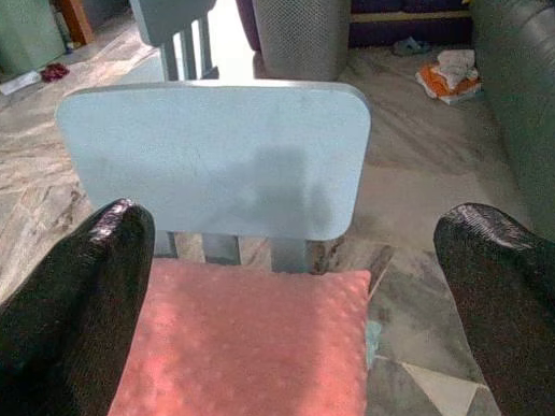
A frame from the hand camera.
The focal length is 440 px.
**From the camera, how far is the spot at (361,305)? (Unit: cm)**
About 48.2 cm from the camera.

**From the camera, how far is the pillow at (250,357)? (Unit: cm)**
About 43.0 cm from the camera.

**From the camera, how far is the spot at (26,210)? (Unit: cm)**
About 138.6 cm from the camera.

**From the camera, how far is the spot at (381,317)? (Unit: cm)**
About 98.9 cm from the camera.

